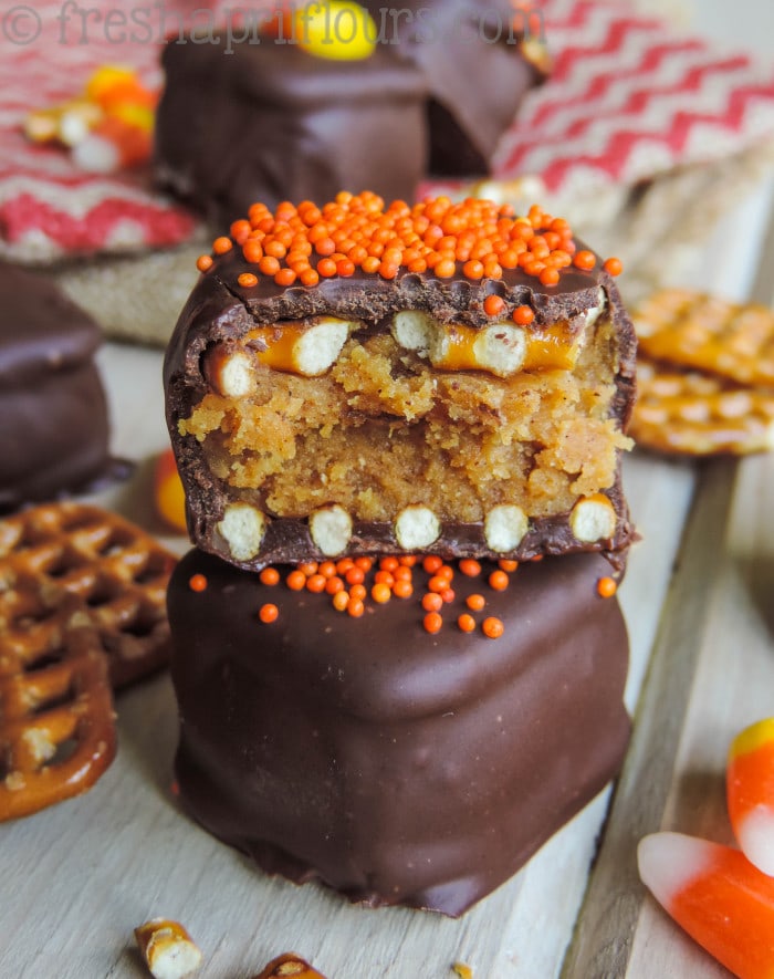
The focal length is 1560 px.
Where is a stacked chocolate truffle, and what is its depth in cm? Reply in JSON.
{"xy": [397, 540], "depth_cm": 12.0}
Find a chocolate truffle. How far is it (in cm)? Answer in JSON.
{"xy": [400, 394], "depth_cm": 11.7}
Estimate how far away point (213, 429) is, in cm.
11.7
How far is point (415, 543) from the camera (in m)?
0.12
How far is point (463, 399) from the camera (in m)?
0.12
